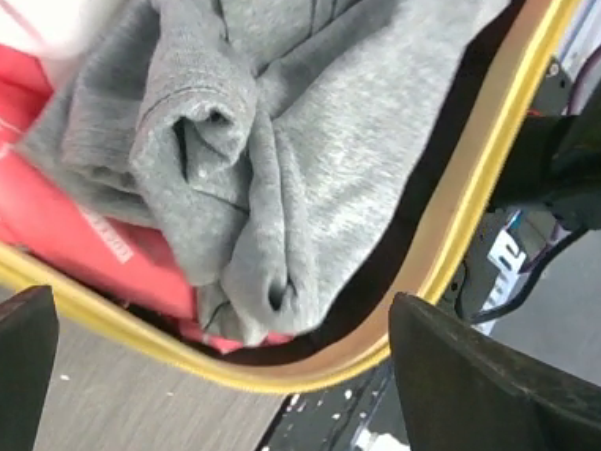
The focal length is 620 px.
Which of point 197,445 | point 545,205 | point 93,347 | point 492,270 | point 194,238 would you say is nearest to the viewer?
point 194,238

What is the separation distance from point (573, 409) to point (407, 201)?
0.736 ft

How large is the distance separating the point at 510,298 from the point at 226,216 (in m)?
0.343

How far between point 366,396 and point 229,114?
0.947 ft

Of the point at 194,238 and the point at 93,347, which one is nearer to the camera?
the point at 194,238

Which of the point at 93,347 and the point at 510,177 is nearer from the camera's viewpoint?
the point at 93,347

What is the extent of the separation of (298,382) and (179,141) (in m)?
0.112

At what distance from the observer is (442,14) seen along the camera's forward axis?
0.765 ft

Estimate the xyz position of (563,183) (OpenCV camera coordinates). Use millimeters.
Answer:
(146, -23, 362)

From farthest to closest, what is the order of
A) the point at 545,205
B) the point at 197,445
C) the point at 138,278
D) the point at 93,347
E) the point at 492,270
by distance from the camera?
1. the point at 492,270
2. the point at 545,205
3. the point at 197,445
4. the point at 93,347
5. the point at 138,278

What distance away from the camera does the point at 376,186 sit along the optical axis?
0.241 metres

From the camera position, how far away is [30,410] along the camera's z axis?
0.405 ft

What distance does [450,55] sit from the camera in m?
0.243

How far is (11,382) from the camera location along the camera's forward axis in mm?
113

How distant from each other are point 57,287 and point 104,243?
1.05 inches

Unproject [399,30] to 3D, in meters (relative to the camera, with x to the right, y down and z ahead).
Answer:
(0.034, -0.068, 0.221)

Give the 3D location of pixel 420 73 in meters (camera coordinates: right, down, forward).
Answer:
(0.044, -0.056, 0.236)

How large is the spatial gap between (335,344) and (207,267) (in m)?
0.089

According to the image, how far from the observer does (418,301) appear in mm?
137

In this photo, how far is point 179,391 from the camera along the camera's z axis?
0.343 metres

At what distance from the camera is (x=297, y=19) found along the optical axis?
22.9 centimetres

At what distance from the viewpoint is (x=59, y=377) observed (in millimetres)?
304

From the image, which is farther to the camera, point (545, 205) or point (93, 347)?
point (545, 205)
